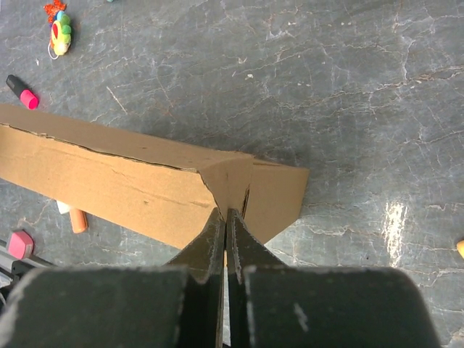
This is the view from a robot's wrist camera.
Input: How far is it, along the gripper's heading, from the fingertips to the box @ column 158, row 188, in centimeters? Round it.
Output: Approximately 3 centimeters
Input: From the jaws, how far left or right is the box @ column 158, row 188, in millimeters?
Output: Left: 44 millimeters
